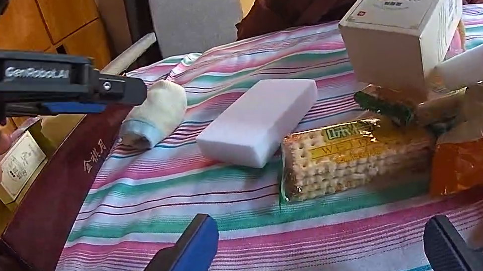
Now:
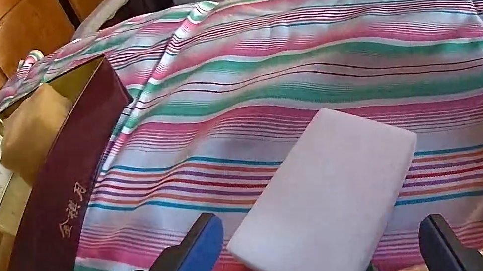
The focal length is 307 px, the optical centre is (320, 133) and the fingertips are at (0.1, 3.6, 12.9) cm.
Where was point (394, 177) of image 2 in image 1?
[297, 96]
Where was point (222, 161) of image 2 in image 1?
[200, 123]
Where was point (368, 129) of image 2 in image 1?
[286, 82]
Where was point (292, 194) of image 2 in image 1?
[235, 113]
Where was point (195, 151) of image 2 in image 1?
[184, 118]
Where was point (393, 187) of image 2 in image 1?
[296, 100]
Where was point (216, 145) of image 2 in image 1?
[198, 115]
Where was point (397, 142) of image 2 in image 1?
[302, 83]
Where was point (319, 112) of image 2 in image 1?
[258, 82]
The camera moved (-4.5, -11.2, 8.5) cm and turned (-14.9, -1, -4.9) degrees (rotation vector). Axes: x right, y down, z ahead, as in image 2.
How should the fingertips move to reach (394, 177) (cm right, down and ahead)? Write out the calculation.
Same point in image 1: (297, 96)
Lens distortion: small
Without the rotation = (297, 96) rotated by (14.9, 1, 4.9) degrees = (308, 9)
Parallax in y = 9 - 177 = -168 px
Pixels from centre = 9 - 133 = -124 px
Depth = (focal length * move down - pixels from centre * move ahead) / parallax = (307 * (-11.2) - (-124) * 8.5) / (-168) = (-3438.4 - (-1054)) / (-168) = -2384.4 / (-168) = 14.2 cm
Right of the camera = (x - centre x) * depth / focal length = (394 - 320) * 14.2 / 307 = 3.4 cm
Down from the camera = (y - centre y) * depth / focal length = (177 - 133) * 14.2 / 307 = 2.0 cm
From the fingertips = (right, down, depth) - fingertips = (3.4, 2.0, 14.2) - (0.1, 3.6, 12.9) = (3.3, -1.6, 1.3) cm
Is that point where the fingertips would close? no
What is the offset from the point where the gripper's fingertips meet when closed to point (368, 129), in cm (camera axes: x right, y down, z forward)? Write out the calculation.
Same point in image 1: (286, 82)
Lens distortion: small
Without the rotation = (286, 82) rotated by (14.9, 1, 4.9) degrees = (297, -8)
Parallax in y = -8 - 129 = -137 px
Pixels from centre = -8 - 133 = -141 px
Depth = (focal length * move down - pixels from centre * move ahead) / parallax = (307 * (-11.2) - (-141) * 8.5) / (-137) = (-3438.4 - (-1198.5)) / (-137) = -2239.9 / (-137) = 16.3 cm
Right of the camera = (x - centre x) * depth / focal length = (368 - 320) * 16.3 / 307 = 2.5 cm
Down from the camera = (y - centre y) * depth / focal length = (129 - 133) * 16.3 / 307 = -0.2 cm
From the fingertips = (right, down, depth) - fingertips = (2.5, -0.2, 16.3) - (0.1, 3.6, 12.9) = (2.4, -3.8, 3.4) cm
Is that point where the fingertips would close? no
